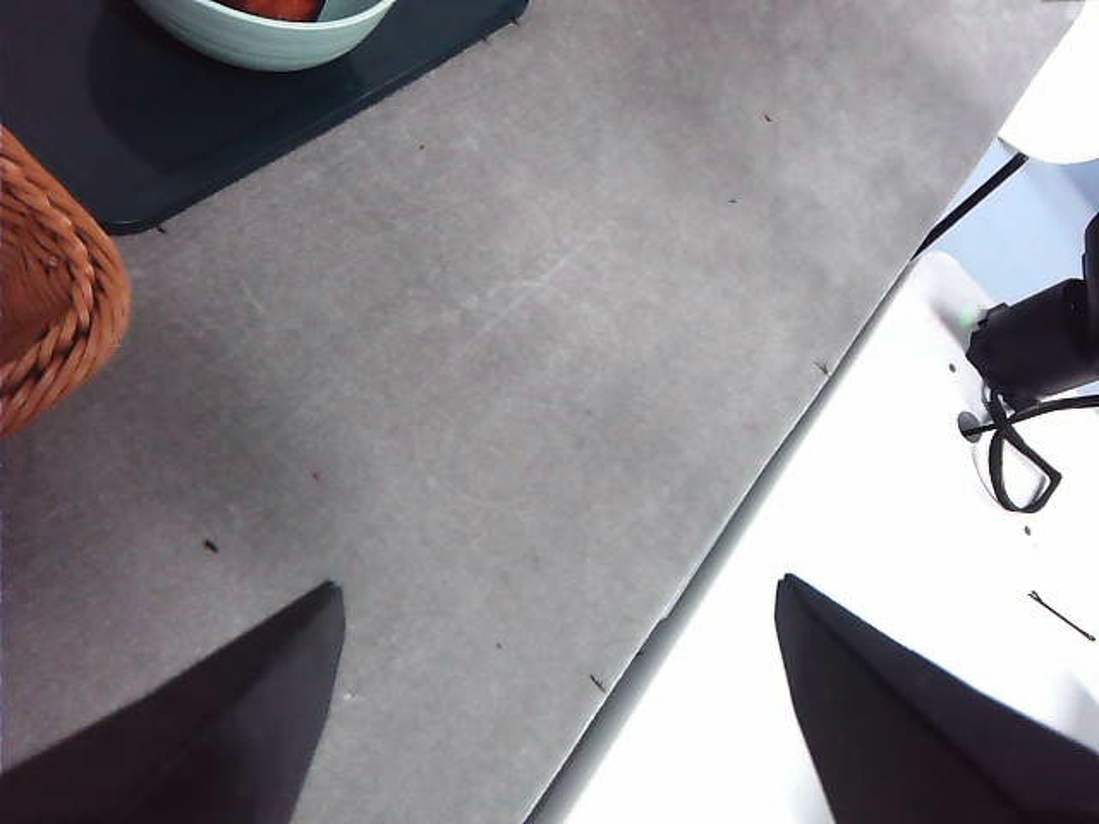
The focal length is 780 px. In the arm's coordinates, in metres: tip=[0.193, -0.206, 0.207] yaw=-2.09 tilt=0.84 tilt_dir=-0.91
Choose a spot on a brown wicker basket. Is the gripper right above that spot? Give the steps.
Brown wicker basket: pixel (62, 275)
Going straight down, the gripper lands at: (367, 683)
Offset right in the picture: about -0.107 m
Offset up in the picture: about 0.105 m
Picture right, in the arm's axes = (cos(yaw), sin(yaw)) = (cos(-2.09), sin(-2.09)) = (-0.496, -0.868)
Picture up, in the arm's axes = (-sin(yaw), cos(yaw)) = (0.868, -0.496)
Move = offset right * picture right + offset up * picture up = -0.107 * (-0.496, -0.868) + 0.105 * (0.868, -0.496) = (0.144, 0.041) m
Goal = tip + move = (0.193, -0.206) + (0.144, 0.041) = (0.337, -0.165) m
Distance to move = sqrt(0.144^2 + 0.041^2) = 0.150 m
Lined up (within 0.02 m)? 0.150 >= 0.02, so no
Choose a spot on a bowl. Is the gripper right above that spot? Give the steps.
Bowl: pixel (230, 35)
Going straight down, the gripper lands at: (367, 683)
Offset right in the picture: about -0.080 m
Offset up in the picture: about 0.224 m
Picture right, in the arm's axes = (cos(yaw), sin(yaw)) = (cos(-2.09), sin(-2.09)) = (-0.496, -0.868)
Picture up, in the arm's axes = (-sin(yaw), cos(yaw)) = (0.868, -0.496)
Move = offset right * picture right + offset up * picture up = -0.080 * (-0.496, -0.868) + 0.224 * (0.868, -0.496) = (0.234, -0.042) m
Goal = tip + move = (0.193, -0.206) + (0.234, -0.042) = (0.427, -0.248) m
Distance to move = sqrt(0.234^2 + (-0.042)^2) = 0.238 m
Lined up (within 0.02 m)? 0.238 >= 0.02, so no
